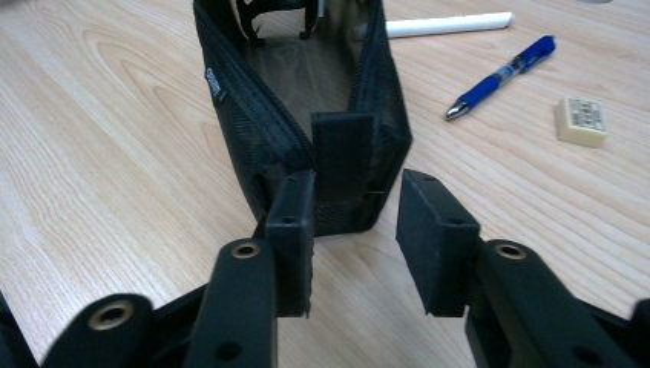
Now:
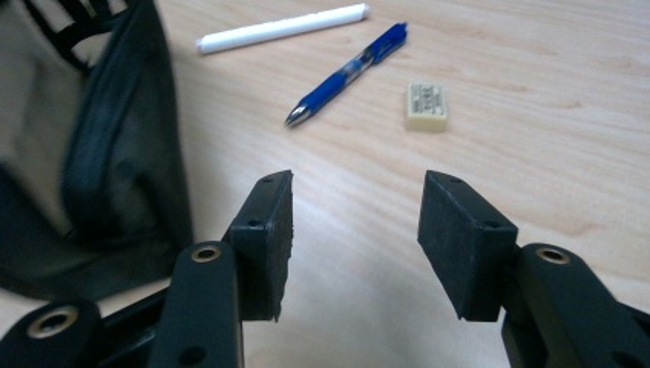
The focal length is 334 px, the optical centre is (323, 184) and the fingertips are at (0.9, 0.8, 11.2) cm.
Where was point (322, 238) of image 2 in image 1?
[488, 224]
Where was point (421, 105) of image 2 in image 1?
[580, 119]
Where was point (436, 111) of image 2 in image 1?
[596, 126]
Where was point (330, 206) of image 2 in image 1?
[492, 197]
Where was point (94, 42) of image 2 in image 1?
[271, 17]
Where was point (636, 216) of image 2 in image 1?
out of view
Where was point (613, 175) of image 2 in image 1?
out of view
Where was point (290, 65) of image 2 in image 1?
[438, 62]
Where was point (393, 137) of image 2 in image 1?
[546, 144]
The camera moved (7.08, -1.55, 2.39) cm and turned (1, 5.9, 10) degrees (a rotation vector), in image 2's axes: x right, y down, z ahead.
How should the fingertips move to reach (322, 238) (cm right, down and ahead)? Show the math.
Match in image 1: (488, 224)
Lens distortion: small
Without the rotation = (488, 224) rotated by (-1, -5.9, -10) degrees = (452, 203)
Parallax in x = 452 - 322 = 130 px
Pixels from centre = 452 - 323 = 129 px
Depth = (focal length × move right - pixels from centre × move ahead) / parallax = (334 × 7.08 - 129 × 2.39) / 130 = (2364.72 - 308.31) / 130 = 2056.41 / 130 = 15.8 cm
Right of the camera = (x - centre x) × depth / focal length = (322 - 323) × 15.8 / 334 = 0.0 cm
Down from the camera = (y - centre y) × depth / focal length = (238 - 184) × 15.8 / 334 = 2.6 cm
From the fingertips = (right, down, depth) - fingertips = (0.0, 2.6, 15.8) - (0.9, 0.8, 11.2) = (-0.9, 1.8, 4.6) cm
Would the fingertips close on that exact spot? no
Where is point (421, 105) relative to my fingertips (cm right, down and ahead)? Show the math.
Match in image 1: (580, 119)
Lens distortion: small
Without the rotation = (580, 119) rotated by (-1, -5.9, -10) degrees = (515, 91)
Parallax in x = 515 - 421 = 94 px
Pixels from centre = 515 - 323 = 192 px
Depth = (focal length × move right - pixels from centre × move ahead) / parallax = (334 × 7.08 - 192 × 2.39) / 94 = (2364.72 - 458.88) / 94 = 1905.84 / 94 = 20.3 cm
Right of the camera = (x - centre x) × depth / focal length = (421 - 323) × 20.3 / 334 = 6.0 cm
Down from the camera = (y - centre y) × depth / focal length = (105 - 184) × 20.3 / 334 = -4.8 cm
From the fingertips = (right, down, depth) - fingertips = (6.0, -4.8, 20.3) - (0.9, 0.8, 11.2) = (5.1, -5.6, 9.1) cm
Would the fingertips close on that exact spot? no
